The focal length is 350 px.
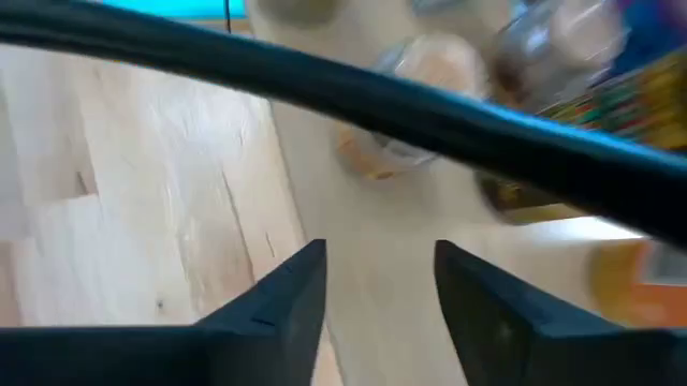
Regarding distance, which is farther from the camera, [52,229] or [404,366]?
[52,229]

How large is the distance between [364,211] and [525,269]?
90 millimetres

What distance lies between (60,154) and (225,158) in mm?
116

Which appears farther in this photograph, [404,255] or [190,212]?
[190,212]

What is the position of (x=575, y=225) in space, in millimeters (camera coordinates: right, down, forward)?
(125, 17, 190)

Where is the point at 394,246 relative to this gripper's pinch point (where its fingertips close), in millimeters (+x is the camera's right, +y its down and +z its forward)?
(10, 5, 49)

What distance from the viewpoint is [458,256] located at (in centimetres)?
8.9

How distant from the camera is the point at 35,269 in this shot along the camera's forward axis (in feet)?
0.777

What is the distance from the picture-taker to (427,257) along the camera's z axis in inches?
6.37

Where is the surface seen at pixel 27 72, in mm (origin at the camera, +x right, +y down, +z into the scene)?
(-239, -91, 256)

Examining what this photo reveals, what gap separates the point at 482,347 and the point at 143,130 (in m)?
0.287

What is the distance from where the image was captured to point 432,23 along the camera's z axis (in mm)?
184

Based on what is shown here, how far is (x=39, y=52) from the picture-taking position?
261mm

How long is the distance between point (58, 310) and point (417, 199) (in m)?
0.255

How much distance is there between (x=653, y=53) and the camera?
14.0 cm

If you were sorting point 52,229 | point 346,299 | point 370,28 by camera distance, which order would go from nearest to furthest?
point 346,299 → point 370,28 → point 52,229

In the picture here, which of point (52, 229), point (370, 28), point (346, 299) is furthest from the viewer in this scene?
point (52, 229)

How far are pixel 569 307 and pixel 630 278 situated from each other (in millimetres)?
142

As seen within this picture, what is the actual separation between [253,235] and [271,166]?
0.195ft

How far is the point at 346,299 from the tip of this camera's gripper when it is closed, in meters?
0.048

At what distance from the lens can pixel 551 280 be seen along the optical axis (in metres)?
0.179

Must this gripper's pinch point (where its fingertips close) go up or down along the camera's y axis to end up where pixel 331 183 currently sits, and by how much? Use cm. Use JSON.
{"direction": "up", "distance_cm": 2.3}

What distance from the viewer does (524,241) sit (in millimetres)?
178

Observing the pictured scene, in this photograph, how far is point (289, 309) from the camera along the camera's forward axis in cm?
6.4

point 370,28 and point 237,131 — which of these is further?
point 237,131

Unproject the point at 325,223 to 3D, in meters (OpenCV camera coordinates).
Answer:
(-0.010, 0.013, 0.151)

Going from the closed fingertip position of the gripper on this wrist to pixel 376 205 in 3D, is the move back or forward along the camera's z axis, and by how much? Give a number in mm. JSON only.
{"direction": "forward", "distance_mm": 50}
